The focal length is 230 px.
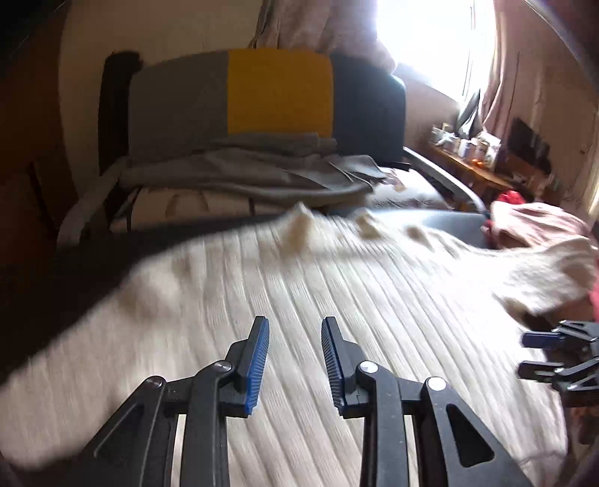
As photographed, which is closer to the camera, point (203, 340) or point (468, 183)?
point (203, 340)

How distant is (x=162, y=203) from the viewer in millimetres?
479

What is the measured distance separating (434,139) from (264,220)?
4.396 ft

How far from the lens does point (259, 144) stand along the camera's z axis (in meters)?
0.62

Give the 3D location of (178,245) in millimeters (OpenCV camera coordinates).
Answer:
(-146, -16, 258)

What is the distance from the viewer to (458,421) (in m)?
0.04

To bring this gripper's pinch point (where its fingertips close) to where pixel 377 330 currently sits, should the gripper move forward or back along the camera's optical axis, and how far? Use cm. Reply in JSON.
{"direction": "forward", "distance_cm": 5.2}

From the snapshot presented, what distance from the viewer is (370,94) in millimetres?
699

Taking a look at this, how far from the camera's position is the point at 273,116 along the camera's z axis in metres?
0.66

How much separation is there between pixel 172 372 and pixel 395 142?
3.402 ft

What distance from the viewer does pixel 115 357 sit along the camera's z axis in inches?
5.44

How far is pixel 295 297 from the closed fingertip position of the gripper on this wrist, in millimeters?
70

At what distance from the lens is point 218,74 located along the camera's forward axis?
0.54 metres

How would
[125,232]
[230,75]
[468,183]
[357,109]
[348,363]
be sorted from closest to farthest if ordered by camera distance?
1. [348,363]
2. [125,232]
3. [230,75]
4. [357,109]
5. [468,183]

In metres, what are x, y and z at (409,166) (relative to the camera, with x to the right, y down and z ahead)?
(0.450, -0.368, 0.778)

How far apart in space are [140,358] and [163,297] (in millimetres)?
65

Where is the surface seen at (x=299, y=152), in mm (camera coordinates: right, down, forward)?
(10, -325, 651)

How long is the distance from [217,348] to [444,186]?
91.6cm

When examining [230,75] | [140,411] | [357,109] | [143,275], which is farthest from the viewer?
[357,109]

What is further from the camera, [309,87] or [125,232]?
[309,87]

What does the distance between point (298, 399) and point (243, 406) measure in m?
0.10

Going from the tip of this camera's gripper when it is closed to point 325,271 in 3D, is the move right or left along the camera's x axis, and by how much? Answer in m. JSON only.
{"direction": "right", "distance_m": 0.029}

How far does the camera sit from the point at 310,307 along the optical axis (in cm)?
19.4

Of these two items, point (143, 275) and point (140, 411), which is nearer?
point (140, 411)

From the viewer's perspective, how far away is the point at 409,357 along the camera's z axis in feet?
0.54

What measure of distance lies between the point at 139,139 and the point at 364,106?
82.8cm

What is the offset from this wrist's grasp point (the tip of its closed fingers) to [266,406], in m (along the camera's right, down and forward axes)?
(-0.020, 0.067, 0.004)
